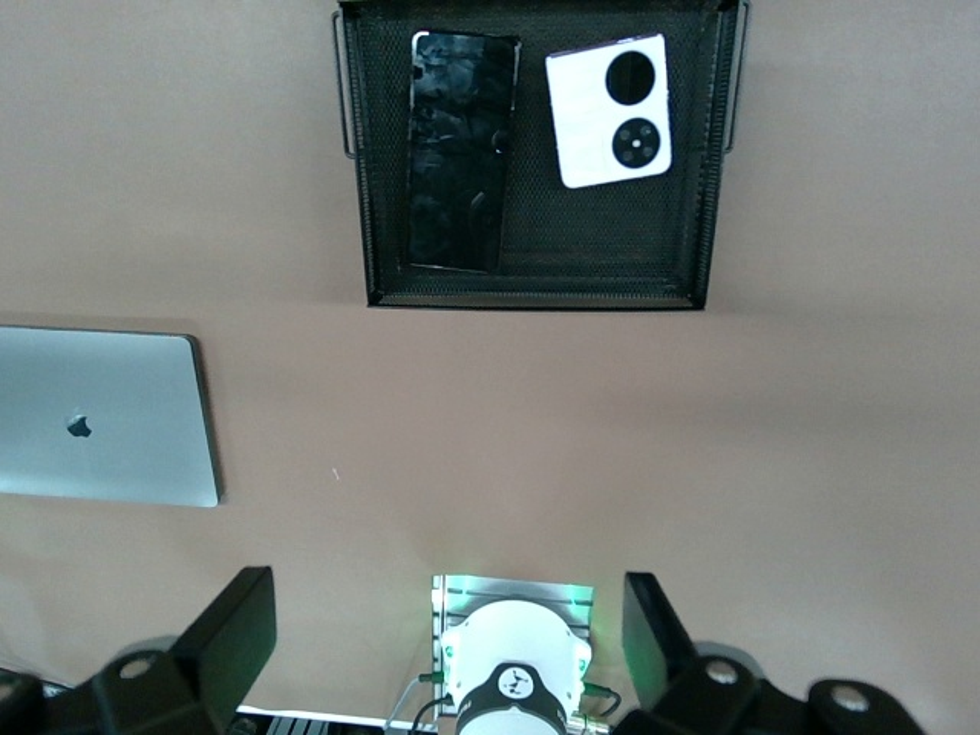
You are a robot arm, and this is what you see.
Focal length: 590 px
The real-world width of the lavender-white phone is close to 3.0 inches.
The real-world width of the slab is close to 2.7 inches.
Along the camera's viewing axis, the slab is 16.0 inches out.
